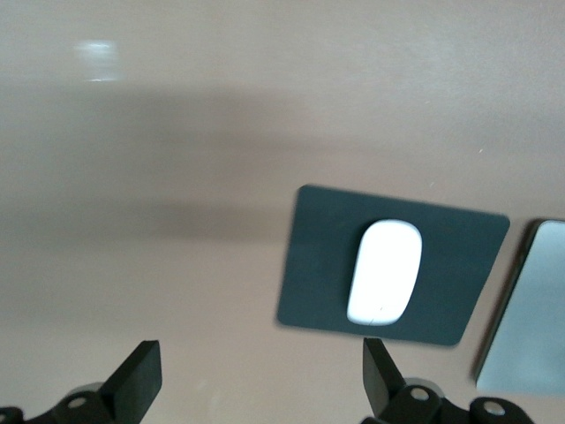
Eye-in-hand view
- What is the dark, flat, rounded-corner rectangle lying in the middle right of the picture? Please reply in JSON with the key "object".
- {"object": "mouse pad"}
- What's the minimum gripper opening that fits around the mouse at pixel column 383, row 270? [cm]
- 6.0 centimeters
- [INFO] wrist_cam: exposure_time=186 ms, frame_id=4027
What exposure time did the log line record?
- 186 ms
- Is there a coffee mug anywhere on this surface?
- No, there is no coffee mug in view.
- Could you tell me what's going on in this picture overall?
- A white computer mouse rests on a dark mouse pad on a shiny, pale beige surface. A flat silvery-grey object is partly visible at the right edge, and two black gripper fingers reach in from the bottom.
